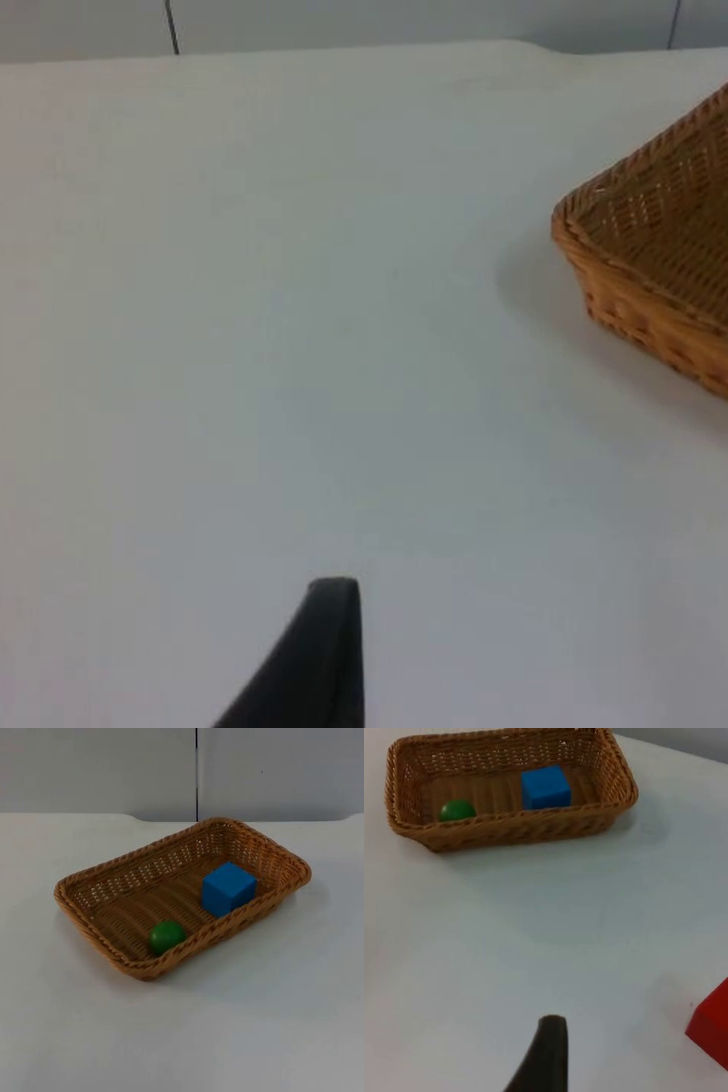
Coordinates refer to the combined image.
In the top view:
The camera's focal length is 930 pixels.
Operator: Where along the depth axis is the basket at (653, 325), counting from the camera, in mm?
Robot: Maybe 486 mm.
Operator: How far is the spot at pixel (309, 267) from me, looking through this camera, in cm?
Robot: It's roughly 57.4 cm from the lens.
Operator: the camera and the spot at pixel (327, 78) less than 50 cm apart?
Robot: No
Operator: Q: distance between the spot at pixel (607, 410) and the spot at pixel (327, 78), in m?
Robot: Estimated: 0.362 m.
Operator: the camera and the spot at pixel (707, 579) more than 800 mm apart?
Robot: No
